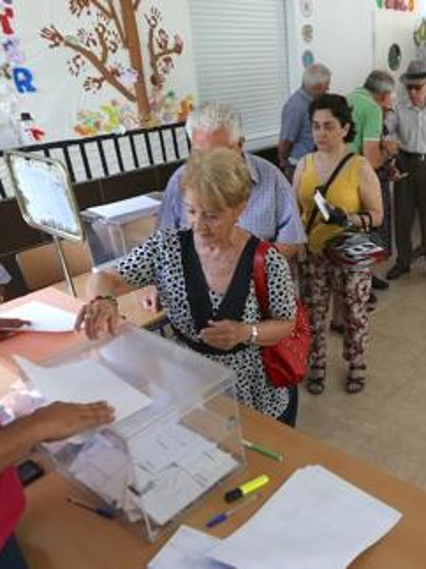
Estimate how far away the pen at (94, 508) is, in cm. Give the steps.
Edge pixels: (67, 500), (116, 515)
Physical size across the view ~ 11.3 cm
Apparent size = sqrt((116 - 67)**2 + (515 - 500)**2) = 51 px
Focal length ~ 530 px
Distance from the camera = focal length * physical size / apparent size = 530 * 11.3 / 51 = 117.4 cm
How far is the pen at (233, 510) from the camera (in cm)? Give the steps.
Edge pixels: (205, 527), (258, 495)
Physical size across the view ~ 13.4 cm
Apparent size = sqrt((258 - 205)**2 + (527 - 495)**2) = 62 px
Distance from the camera = focal length * physical size / apparent size = 530 * 13.4 / 62 = 114.5 cm
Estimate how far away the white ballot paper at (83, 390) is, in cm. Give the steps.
Edge pixels: (14, 361), (151, 400)
Physical size across the view ~ 31.8 cm
Apparent size = sqrt((151 - 14)**2 + (400 - 361)**2) = 142 px
Distance from the camera = focal length * physical size / apparent size = 530 * 31.8 / 142 = 118.7 cm
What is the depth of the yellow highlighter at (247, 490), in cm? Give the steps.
Edge pixels: (224, 500), (270, 477)
Physical size across the view ~ 11.5 cm
Apparent size = sqrt((270 - 224)**2 + (500 - 477)**2) = 51 px
Distance from the camera = focal length * physical size / apparent size = 530 * 11.5 / 51 = 119.5 cm
